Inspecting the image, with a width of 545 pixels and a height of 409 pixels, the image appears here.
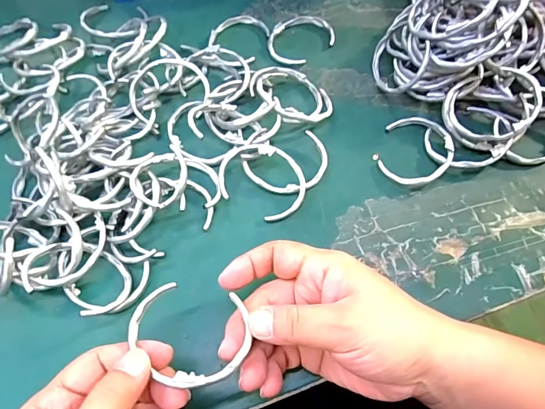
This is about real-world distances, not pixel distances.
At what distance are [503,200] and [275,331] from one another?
0.687 feet

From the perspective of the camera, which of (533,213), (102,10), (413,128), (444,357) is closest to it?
(444,357)

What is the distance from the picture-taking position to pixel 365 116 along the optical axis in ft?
1.124

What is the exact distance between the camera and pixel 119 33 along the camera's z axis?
393 millimetres

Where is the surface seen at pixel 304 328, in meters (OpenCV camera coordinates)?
(0.016, 0.064, 0.205)

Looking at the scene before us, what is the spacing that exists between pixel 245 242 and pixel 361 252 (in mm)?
85

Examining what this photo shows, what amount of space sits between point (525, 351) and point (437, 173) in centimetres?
13.4

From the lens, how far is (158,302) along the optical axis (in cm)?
27.4

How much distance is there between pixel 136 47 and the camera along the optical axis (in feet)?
1.177

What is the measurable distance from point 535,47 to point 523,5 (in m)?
0.057

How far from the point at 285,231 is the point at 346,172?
0.231ft

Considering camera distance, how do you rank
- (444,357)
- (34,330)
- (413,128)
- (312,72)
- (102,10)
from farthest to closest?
(102,10) → (312,72) → (413,128) → (34,330) → (444,357)

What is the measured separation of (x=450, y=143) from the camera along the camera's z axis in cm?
31.0

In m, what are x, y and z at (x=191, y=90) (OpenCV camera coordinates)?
(-0.074, -0.103, 0.359)

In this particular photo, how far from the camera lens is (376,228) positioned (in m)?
0.295

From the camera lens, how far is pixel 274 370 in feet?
0.733

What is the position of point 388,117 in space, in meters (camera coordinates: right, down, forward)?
(0.101, -0.076, 0.342)

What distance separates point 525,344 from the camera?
0.743ft

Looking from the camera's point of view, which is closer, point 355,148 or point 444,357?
point 444,357

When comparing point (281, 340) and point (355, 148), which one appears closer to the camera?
point (281, 340)

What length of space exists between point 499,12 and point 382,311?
0.249 m

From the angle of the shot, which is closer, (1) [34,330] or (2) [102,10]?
(1) [34,330]

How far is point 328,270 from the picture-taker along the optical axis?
224mm
